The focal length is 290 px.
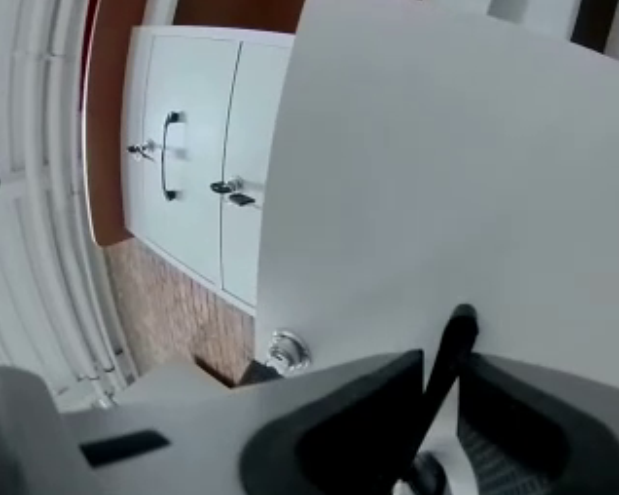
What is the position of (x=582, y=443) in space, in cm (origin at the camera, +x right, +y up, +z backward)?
(4.8, -4.3, -3.6)

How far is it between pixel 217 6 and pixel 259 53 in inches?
12.83

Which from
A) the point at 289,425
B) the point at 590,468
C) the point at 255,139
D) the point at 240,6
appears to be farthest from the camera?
the point at 240,6

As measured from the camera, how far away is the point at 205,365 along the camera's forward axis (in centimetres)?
192.7

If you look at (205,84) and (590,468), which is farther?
(205,84)

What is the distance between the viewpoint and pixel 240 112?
0.31m

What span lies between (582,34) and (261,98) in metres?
0.71

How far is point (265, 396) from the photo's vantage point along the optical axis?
0.257 ft

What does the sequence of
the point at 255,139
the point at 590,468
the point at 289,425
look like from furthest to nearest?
the point at 255,139, the point at 289,425, the point at 590,468

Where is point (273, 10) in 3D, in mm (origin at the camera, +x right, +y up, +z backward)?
(-123, 505, -567)

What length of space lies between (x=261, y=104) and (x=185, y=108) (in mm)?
128

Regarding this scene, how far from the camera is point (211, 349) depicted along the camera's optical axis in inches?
70.42

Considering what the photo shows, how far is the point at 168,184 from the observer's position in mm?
422

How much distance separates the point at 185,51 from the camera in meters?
0.33

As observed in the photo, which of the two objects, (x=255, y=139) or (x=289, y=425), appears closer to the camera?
(x=289, y=425)

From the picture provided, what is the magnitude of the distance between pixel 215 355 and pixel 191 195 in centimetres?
160.4

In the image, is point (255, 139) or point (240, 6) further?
point (240, 6)

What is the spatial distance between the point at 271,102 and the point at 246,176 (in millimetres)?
84

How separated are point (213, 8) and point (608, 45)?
821mm

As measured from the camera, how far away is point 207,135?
1.135ft

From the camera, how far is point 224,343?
1667mm

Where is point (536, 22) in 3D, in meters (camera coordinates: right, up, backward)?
(0.463, 0.522, -0.408)

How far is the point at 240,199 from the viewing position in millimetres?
306
